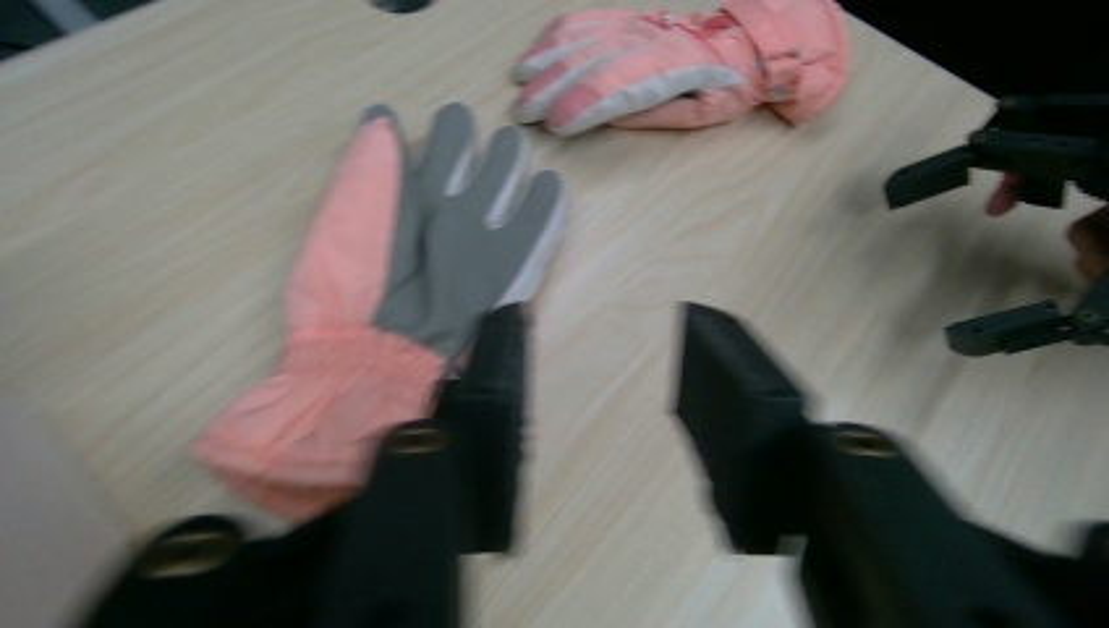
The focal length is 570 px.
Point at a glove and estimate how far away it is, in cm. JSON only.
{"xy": [626, 69], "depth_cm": 30.5}
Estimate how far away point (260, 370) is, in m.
0.254
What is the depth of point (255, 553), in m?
0.061
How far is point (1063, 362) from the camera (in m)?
0.306
